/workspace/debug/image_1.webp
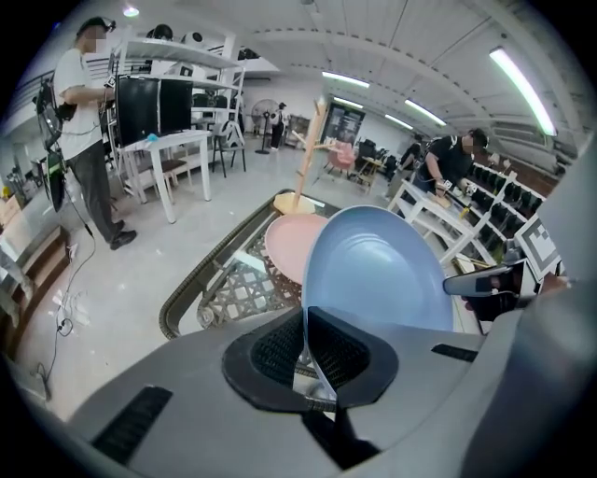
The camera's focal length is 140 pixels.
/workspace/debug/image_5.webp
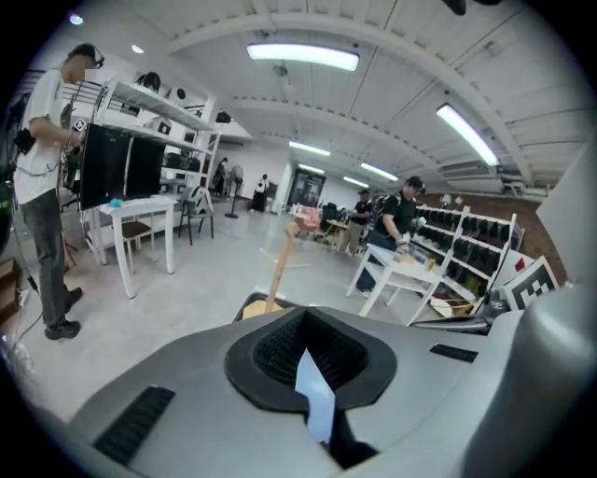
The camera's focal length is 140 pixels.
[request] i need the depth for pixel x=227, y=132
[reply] The depth is 13.4 ft.
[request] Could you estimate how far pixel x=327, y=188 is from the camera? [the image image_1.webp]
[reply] About 8.6 ft.
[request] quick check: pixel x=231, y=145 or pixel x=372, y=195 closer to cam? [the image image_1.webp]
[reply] The nearer one is pixel x=231, y=145.
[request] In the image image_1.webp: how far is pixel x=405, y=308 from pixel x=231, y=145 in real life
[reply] That's roughly 8.4 ft.
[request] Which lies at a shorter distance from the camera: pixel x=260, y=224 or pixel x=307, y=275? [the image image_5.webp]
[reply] Pixel x=307, y=275 is the nearer one.
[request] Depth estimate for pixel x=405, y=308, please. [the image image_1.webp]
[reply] It's about 0.5 ft away.
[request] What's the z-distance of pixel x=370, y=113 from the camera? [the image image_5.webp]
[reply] Roughly 6.2 ft from the viewpoint.
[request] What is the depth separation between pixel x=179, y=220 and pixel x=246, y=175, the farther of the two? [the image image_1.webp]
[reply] Depth difference is 3.5 ft.
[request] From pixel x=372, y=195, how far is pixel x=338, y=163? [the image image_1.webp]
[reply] It's about 3.8 ft.
